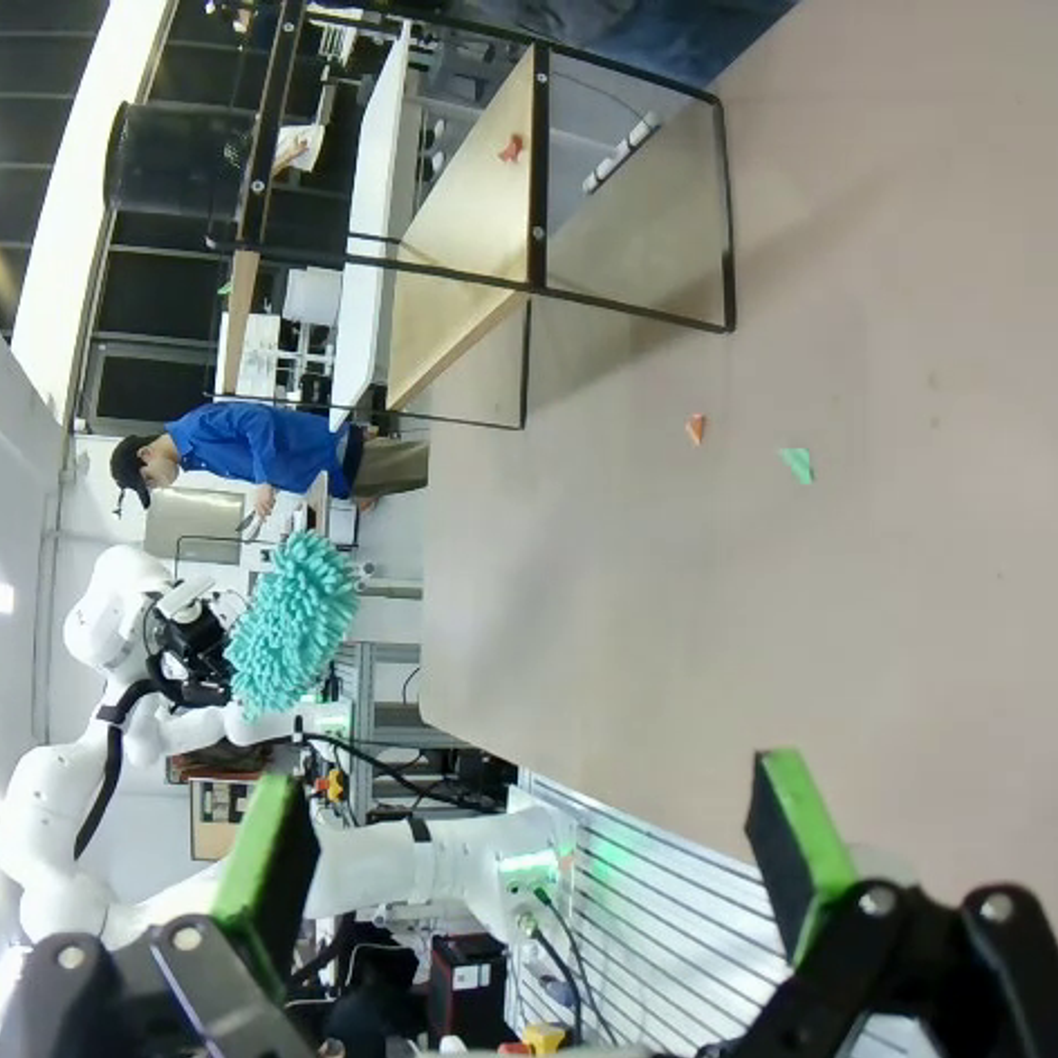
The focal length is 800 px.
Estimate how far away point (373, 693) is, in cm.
246.1
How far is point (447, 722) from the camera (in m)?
1.121
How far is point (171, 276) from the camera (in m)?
4.908
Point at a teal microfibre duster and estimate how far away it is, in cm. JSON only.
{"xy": [294, 626], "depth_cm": 74.4}
